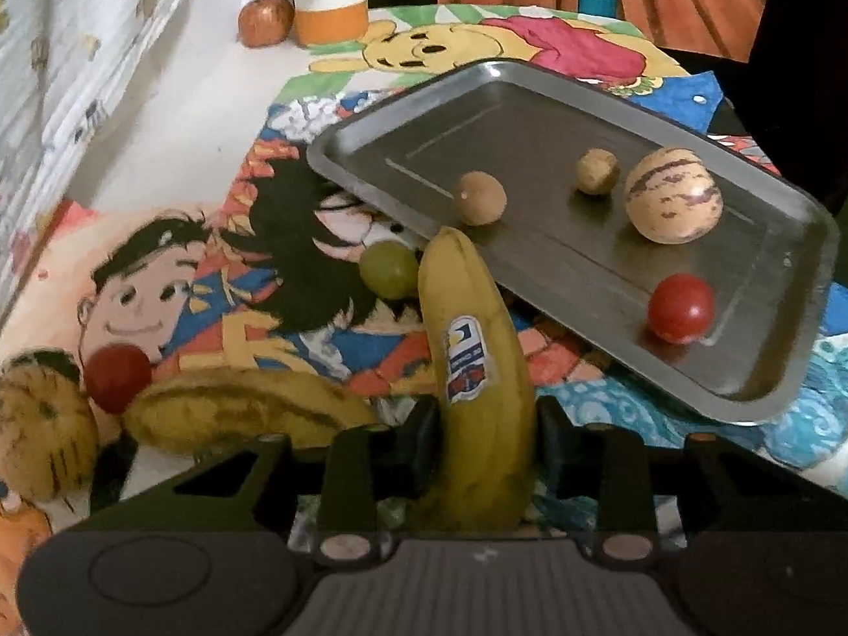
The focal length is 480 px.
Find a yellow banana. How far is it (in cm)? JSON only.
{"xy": [483, 481], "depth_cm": 12.1}
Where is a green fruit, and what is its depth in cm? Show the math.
Location: (386, 264)
Edges: (388, 241), (388, 300)
Span in pixels = 300 − 241 = 59 px
True span ≈ 2.6 cm
Distance from the camera = focal length × true span ÷ span in pixels = 480 × 2.6 ÷ 59 = 21.2 cm
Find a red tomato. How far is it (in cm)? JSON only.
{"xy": [682, 305], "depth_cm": 18.7}
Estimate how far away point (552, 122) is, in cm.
32.5
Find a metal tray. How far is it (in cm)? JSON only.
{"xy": [563, 249], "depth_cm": 23.9}
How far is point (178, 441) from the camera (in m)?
0.14
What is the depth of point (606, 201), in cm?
26.7
